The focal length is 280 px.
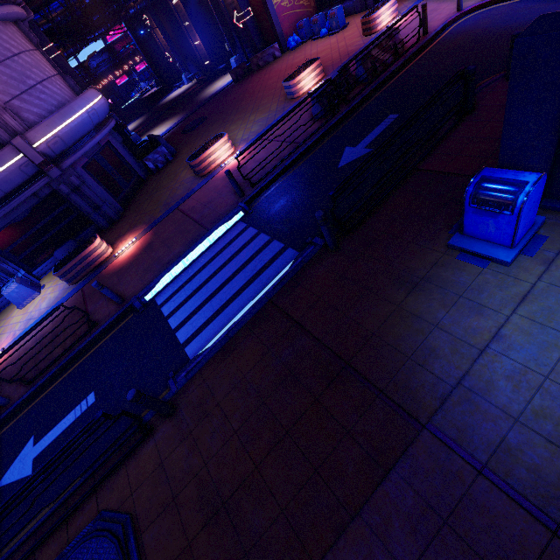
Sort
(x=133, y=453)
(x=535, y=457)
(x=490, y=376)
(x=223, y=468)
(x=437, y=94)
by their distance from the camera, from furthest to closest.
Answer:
1. (x=437, y=94)
2. (x=133, y=453)
3. (x=223, y=468)
4. (x=490, y=376)
5. (x=535, y=457)

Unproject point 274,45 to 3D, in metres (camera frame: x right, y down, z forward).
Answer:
(-0.44, -17.97, 21.42)

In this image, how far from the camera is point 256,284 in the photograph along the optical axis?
732 cm

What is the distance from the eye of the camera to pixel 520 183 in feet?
13.9

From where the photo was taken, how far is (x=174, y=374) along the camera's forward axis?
6566 millimetres

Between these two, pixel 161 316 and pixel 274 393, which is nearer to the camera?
pixel 274 393

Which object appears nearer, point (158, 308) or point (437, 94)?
point (437, 94)

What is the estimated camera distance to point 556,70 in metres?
3.68

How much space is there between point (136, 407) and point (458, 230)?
25.9ft

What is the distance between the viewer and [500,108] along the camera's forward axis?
721 cm

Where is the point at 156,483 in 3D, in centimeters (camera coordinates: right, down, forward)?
(-220, 361, 496)

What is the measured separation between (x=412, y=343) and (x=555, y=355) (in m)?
1.71

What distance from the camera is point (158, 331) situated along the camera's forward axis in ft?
25.8

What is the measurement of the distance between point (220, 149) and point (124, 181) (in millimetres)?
6566

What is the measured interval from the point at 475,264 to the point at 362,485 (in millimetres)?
3990

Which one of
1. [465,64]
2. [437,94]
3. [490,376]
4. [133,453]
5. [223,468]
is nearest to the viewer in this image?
[490,376]

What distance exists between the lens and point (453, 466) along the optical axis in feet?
11.4

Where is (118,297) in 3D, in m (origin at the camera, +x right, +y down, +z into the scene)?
(-5.25, 0.55, 9.10)

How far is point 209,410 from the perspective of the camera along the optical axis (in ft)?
17.7

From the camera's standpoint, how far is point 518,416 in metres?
3.50

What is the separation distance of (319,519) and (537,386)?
332 centimetres

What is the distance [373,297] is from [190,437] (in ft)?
14.3

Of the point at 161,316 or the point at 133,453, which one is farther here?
the point at 161,316
